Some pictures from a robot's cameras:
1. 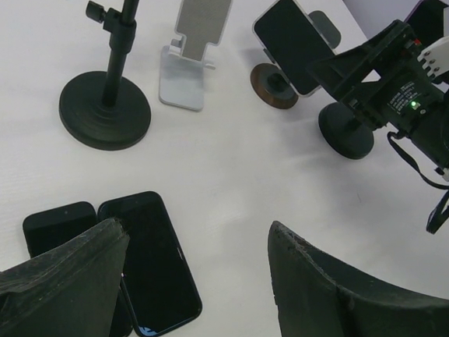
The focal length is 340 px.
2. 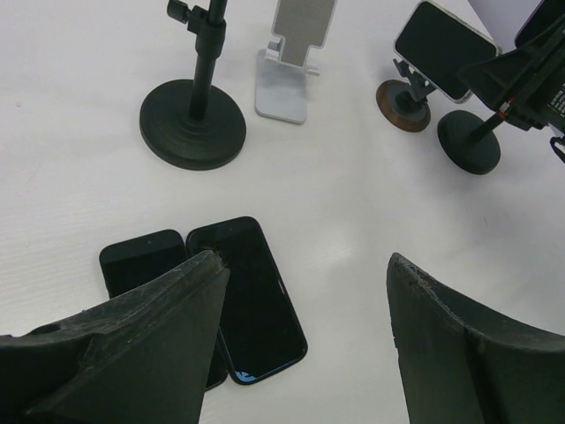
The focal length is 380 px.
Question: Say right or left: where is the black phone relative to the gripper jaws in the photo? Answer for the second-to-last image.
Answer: left

